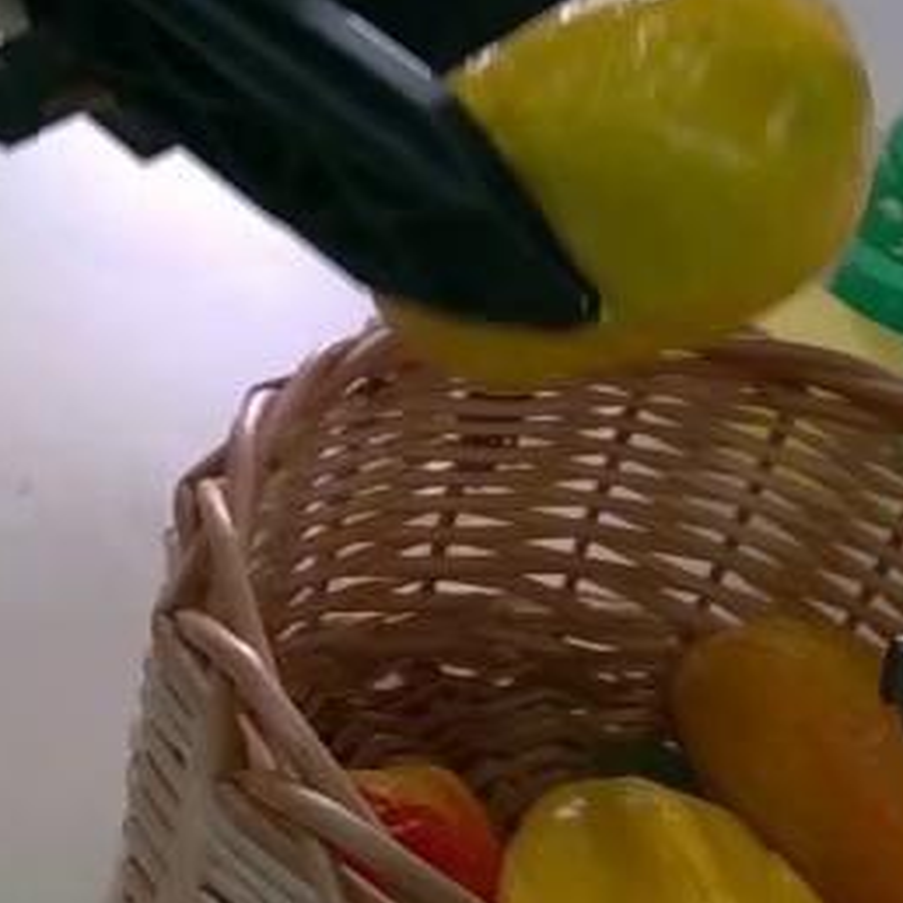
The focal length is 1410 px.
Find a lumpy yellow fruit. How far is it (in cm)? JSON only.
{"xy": [680, 113], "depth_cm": 16.5}
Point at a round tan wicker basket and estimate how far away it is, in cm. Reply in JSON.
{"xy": [425, 565], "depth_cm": 30.9}
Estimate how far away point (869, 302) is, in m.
0.486
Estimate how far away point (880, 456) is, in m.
0.302
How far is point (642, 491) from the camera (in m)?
0.319
